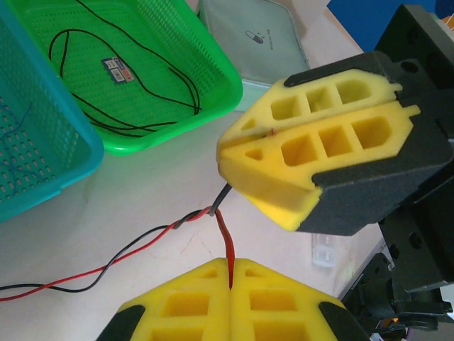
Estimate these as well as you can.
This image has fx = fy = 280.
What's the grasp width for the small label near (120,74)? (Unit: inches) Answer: 1.2 in
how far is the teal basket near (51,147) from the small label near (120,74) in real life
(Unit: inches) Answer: 7.0 in
